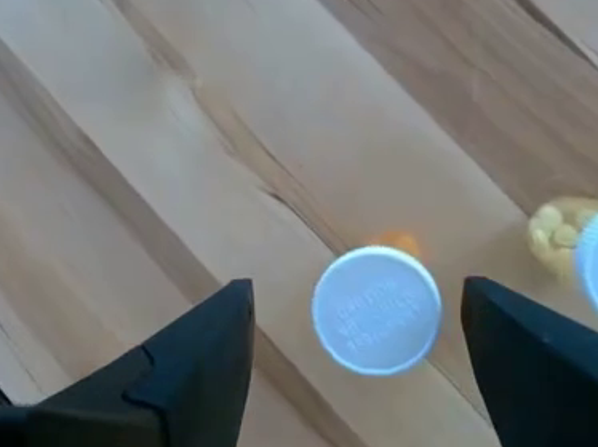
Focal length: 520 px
Can you tell whether the white cap seen at column 376, row 305 is broader than 2.2 inches? Answer: no
Could you estimate how far the yellow bottle seen at column 557, row 224 is from the camera (inches)? Leave out the unit. Answer: 6.1
